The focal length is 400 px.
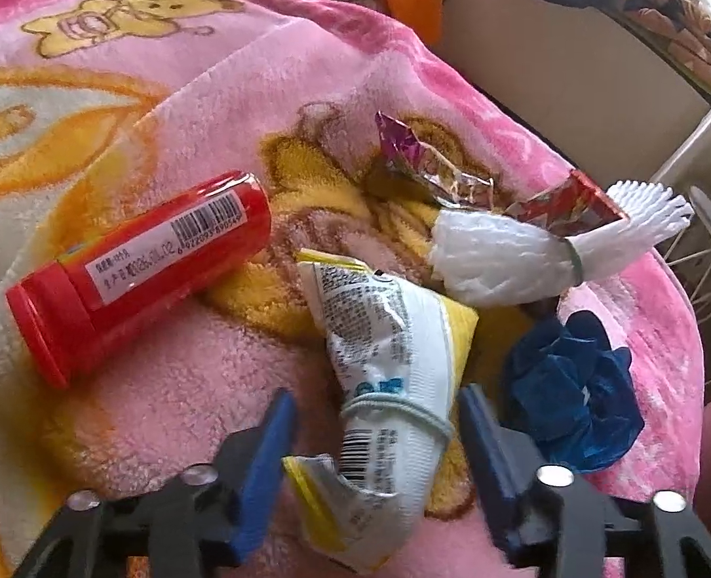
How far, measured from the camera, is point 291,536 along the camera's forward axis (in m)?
0.097

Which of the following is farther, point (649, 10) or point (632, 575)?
point (649, 10)

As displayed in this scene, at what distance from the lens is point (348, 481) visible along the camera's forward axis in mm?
85

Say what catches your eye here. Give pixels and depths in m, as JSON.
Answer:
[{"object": "pink blanket", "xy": [189, 103], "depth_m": 0.167}]

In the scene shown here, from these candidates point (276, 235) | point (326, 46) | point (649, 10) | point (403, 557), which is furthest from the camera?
point (649, 10)

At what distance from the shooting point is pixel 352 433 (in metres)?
0.094

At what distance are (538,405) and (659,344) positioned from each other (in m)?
0.164

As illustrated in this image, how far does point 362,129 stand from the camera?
221 millimetres

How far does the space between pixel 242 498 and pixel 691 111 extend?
4.953 feet

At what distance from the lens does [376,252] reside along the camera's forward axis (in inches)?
6.77

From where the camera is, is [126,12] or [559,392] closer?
[559,392]

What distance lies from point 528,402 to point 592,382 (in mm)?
39

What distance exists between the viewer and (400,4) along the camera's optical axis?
106.5 centimetres

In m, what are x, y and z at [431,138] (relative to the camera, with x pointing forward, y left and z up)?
(0.238, -0.047, 0.094)

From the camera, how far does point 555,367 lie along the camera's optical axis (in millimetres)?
141

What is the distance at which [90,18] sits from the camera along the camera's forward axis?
0.257 metres

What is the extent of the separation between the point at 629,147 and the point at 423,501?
149.2cm

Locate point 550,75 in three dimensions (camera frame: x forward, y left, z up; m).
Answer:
(1.171, -0.684, 0.770)
